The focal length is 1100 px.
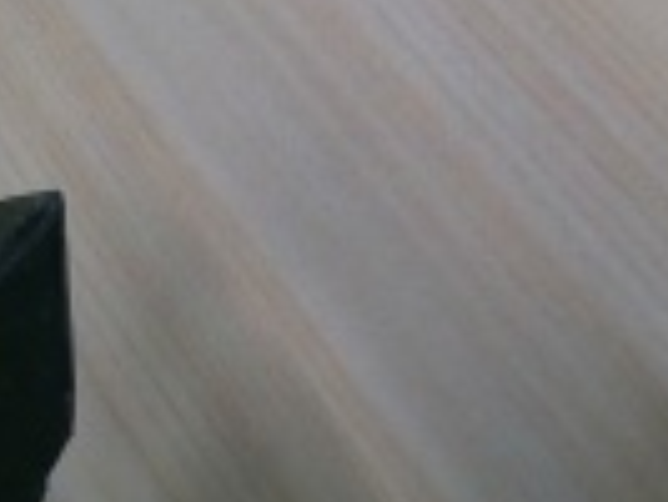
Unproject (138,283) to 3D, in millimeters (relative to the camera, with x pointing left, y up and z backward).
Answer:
(23, -4, -131)

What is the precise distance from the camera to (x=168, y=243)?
0.433 feet

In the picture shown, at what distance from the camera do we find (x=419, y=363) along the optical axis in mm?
127

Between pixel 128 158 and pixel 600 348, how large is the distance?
61mm

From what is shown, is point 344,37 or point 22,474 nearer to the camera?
point 22,474

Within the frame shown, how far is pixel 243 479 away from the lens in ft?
0.405

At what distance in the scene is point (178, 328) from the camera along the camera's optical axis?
0.422 ft

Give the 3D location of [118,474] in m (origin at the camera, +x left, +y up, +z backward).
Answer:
(0.024, -0.025, -0.124)

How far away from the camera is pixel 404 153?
135 millimetres

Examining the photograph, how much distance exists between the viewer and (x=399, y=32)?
5.52 inches

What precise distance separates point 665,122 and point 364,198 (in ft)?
0.129

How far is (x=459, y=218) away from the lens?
132 millimetres

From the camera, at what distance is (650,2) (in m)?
0.141

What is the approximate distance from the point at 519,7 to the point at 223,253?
0.050 metres

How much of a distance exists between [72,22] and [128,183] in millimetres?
24

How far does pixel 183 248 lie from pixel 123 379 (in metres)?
0.017

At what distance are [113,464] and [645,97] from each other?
0.257ft

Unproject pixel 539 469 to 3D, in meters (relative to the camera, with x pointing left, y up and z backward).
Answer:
(-0.023, -0.024, -0.123)

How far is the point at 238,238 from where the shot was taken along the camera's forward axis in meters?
0.132
